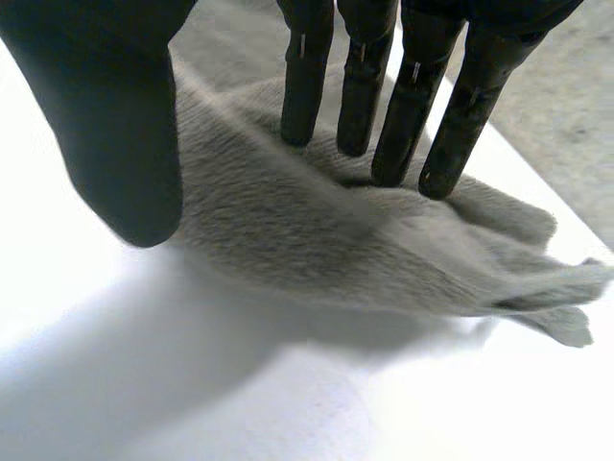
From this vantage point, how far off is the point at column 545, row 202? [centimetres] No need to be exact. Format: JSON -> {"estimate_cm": 55}
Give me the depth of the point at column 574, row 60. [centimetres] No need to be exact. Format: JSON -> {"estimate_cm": 52}
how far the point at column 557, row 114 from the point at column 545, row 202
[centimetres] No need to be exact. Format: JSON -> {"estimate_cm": 13}
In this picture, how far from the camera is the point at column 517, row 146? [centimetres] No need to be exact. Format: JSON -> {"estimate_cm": 59}
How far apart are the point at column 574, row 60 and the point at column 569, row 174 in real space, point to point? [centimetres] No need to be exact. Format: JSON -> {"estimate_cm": 16}
